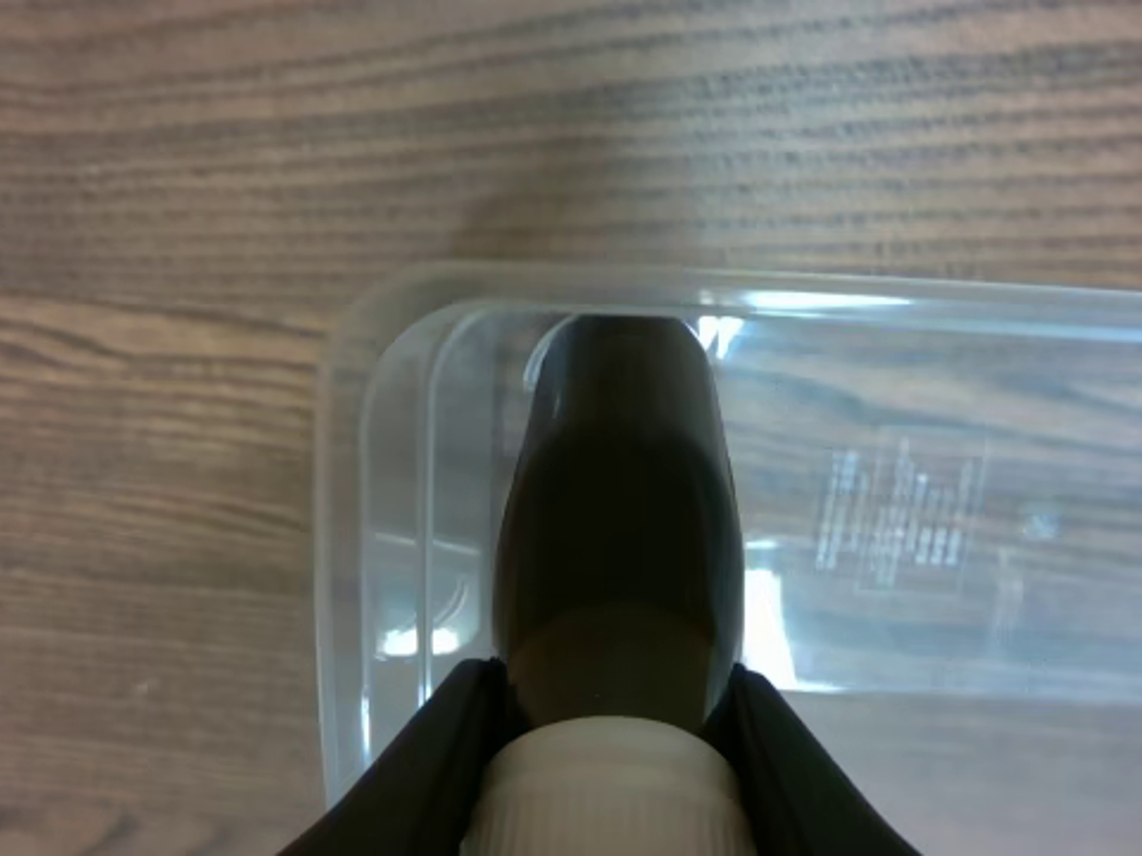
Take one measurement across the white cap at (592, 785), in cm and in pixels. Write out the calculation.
True size ≈ 2.5 cm
Endpoints: (484, 785), (736, 785)
Apparent size = 736 - 484 = 252 px
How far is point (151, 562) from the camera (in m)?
0.22
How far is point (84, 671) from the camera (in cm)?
22.7
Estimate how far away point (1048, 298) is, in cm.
19.6
